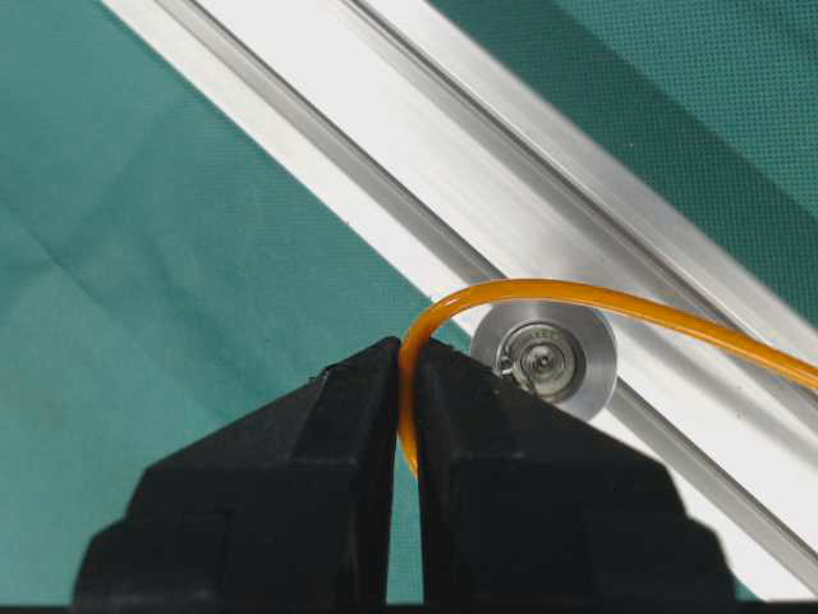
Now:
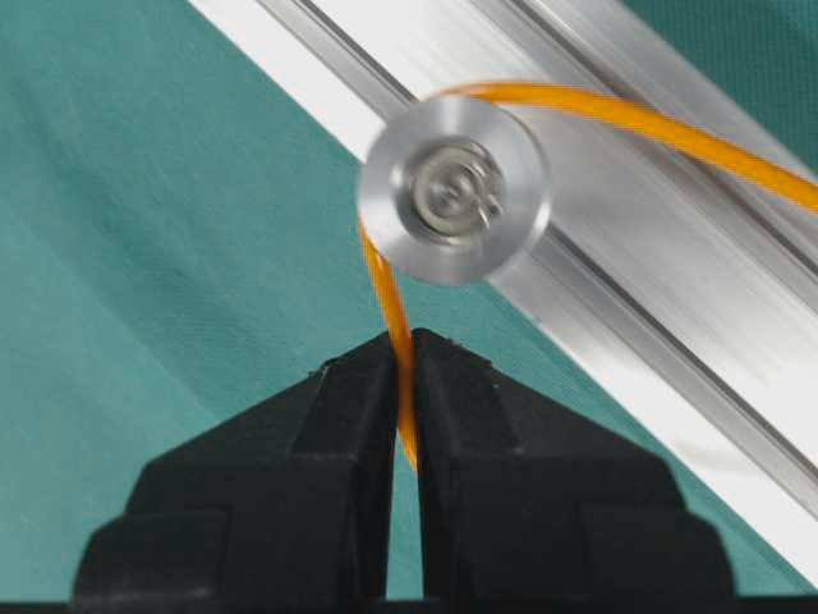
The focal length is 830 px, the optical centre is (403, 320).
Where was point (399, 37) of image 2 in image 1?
[484, 220]
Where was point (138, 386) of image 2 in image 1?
hidden
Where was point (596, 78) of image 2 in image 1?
[647, 254]
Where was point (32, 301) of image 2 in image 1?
[152, 423]
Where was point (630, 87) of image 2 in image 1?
[676, 262]
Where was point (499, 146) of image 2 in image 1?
[580, 329]
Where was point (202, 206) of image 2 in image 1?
[304, 343]
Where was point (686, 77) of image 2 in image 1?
[723, 255]
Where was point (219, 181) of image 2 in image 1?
[319, 322]
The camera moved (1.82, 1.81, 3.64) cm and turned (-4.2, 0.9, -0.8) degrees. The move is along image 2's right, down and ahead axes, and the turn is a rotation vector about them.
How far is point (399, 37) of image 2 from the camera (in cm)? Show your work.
Same point in image 1: (484, 220)
Lens distortion: small
With the camera's turn undone = (484, 220) rotated by (4.2, -0.9, 0.8) degrees = (474, 159)
Parallax in y = 159 - 37 = 122 px
Pixels from centre = 159 - 320 = -161 px
Depth = (focal length * move down - pixels from centre * move ahead) / parallax = (830 * 1.81 - (-161) * 3.64) / 122 = (1502.3 - (-586.04)) / 122 = 2088.34 / 122 = 17.1 cm
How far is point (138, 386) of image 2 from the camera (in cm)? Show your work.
Same point in image 1: hidden, so can't triangulate
Estimated depth ~ 23.9 cm
